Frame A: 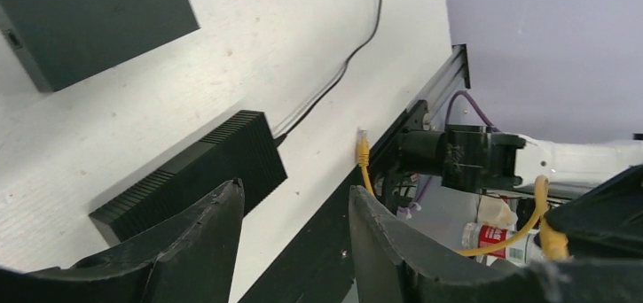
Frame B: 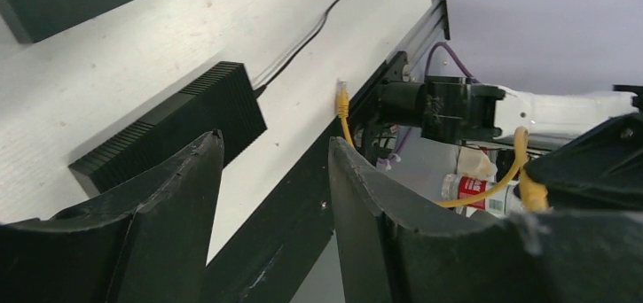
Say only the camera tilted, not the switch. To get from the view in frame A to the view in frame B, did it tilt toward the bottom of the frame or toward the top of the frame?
Toward the bottom of the frame.

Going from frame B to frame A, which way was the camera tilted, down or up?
Up.

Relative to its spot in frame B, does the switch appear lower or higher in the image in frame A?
Lower.

